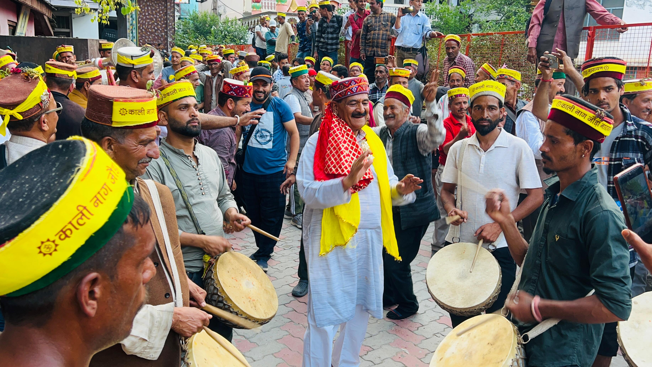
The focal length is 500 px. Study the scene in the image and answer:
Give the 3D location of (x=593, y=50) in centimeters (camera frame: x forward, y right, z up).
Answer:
(919, 496, 246)

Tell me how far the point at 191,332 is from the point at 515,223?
196cm

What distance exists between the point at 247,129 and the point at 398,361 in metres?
3.66

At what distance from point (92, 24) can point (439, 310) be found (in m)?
24.5

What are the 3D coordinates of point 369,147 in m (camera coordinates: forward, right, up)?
(3.86, 0.34, 0.28)

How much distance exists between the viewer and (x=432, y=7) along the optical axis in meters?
22.3

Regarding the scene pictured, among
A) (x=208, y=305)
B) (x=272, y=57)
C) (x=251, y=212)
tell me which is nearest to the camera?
(x=208, y=305)

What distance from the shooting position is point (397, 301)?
512 cm

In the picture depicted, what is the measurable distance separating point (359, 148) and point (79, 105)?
3.29m

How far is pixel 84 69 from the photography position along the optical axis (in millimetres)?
6348

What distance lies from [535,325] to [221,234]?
6.80ft

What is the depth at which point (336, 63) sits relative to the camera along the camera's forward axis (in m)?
13.9

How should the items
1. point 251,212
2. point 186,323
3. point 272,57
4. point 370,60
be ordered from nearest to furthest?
point 186,323, point 251,212, point 370,60, point 272,57

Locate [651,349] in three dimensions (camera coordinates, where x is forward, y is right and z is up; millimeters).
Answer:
(2486, 1633, -832)

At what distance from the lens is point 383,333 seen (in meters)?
4.79

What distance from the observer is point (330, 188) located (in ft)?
11.1

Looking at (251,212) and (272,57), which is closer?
(251,212)

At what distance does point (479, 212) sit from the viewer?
4027 mm

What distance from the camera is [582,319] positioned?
230 centimetres

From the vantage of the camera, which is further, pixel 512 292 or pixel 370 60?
pixel 370 60

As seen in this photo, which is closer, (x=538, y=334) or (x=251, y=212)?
(x=538, y=334)

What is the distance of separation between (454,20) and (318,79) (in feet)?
54.5

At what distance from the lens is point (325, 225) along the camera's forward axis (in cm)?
355
